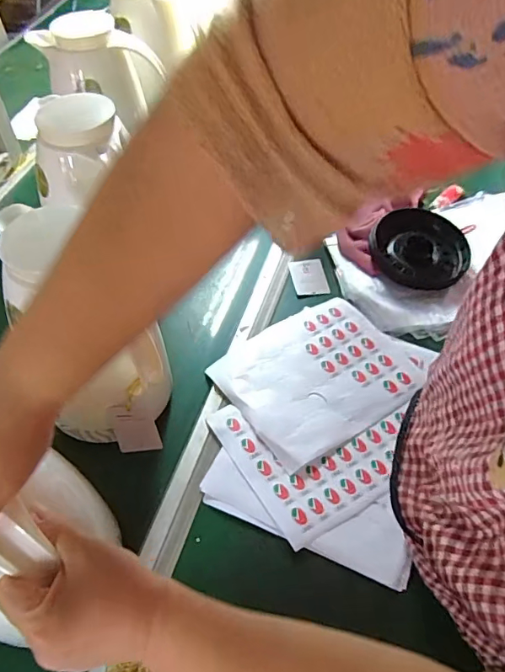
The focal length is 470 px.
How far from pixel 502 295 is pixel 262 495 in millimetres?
334

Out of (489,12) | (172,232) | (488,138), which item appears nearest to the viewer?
(489,12)

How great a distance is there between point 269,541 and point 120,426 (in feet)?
0.663

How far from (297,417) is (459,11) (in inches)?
17.14

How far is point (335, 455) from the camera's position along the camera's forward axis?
545 millimetres

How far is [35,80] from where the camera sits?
1.182 meters

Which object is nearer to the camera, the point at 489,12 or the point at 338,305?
the point at 489,12

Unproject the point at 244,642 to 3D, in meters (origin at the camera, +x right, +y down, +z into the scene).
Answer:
(-0.006, 0.173, 0.244)

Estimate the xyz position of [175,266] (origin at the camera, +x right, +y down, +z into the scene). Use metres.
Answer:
(-0.047, -0.037, 0.276)

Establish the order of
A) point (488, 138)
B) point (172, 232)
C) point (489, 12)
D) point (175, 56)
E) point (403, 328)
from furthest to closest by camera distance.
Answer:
point (175, 56), point (403, 328), point (172, 232), point (488, 138), point (489, 12)

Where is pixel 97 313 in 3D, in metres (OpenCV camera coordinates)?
(-0.089, -0.010, 0.258)

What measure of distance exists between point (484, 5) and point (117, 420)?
1.435ft

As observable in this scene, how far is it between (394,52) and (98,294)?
0.564ft

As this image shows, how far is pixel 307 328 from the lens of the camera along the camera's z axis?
66.6 cm

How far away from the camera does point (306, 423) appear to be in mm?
564

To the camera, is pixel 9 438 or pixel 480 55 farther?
pixel 9 438

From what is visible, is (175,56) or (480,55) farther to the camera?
(175,56)

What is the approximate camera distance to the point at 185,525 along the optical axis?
484 mm

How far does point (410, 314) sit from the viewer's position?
2.279 feet

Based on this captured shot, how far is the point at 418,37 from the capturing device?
0.201 m

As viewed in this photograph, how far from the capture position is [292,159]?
257 mm

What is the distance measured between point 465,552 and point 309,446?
0.818ft

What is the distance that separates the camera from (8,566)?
254 mm
